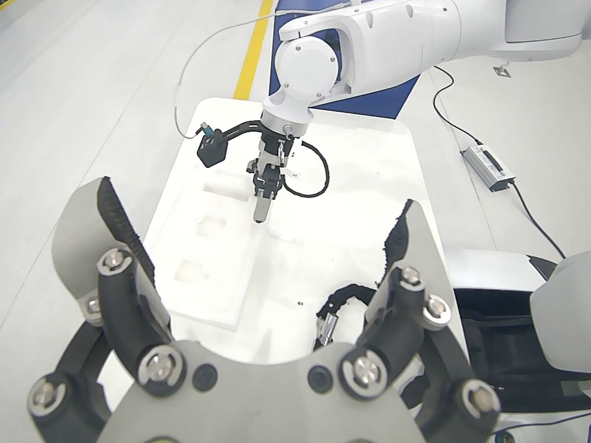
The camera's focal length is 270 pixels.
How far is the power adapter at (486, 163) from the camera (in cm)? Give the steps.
Actual span ≈ 28.5 cm
Edges: (472, 146), (506, 188)
Span in pixels = √((506 − 472)² + (188 − 146)²) = 54 px
Distance from the camera = focal length × actual span / span in pixels = 270 × 28.5 / 54 = 142.5 cm
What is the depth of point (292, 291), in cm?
48.1
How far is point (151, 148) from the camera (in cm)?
144.3
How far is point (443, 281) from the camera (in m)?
0.09
